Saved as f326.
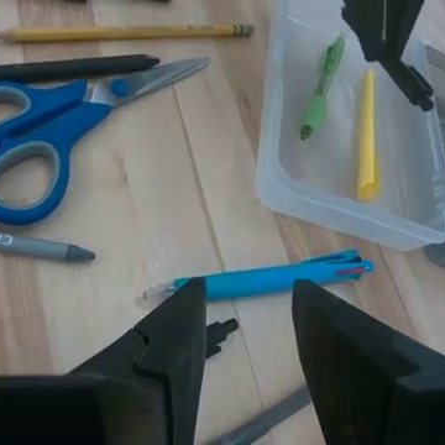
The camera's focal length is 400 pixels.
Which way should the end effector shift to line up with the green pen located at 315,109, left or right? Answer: Right.
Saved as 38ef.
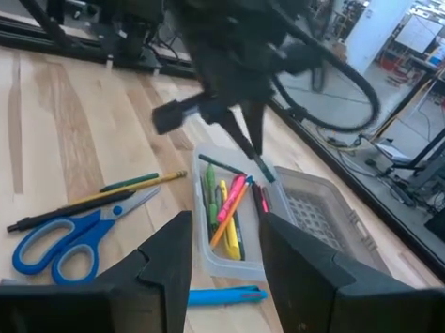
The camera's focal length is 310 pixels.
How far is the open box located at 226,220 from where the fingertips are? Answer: 27.9 cm.
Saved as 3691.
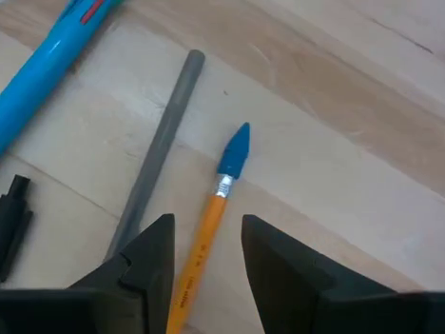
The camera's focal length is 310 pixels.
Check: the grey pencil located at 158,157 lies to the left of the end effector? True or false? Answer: True.
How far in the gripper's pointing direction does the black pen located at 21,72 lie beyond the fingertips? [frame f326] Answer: 13.6 cm.
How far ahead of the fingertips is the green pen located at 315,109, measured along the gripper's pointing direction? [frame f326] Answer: 20.8 cm.
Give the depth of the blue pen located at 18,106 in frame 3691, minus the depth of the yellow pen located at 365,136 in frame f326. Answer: -17.3 cm.
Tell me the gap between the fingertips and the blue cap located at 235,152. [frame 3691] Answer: 4.2 cm.
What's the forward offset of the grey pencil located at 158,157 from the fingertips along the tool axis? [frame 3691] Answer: 3.6 cm.
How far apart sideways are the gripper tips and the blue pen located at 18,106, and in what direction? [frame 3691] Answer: 7.7 cm left.
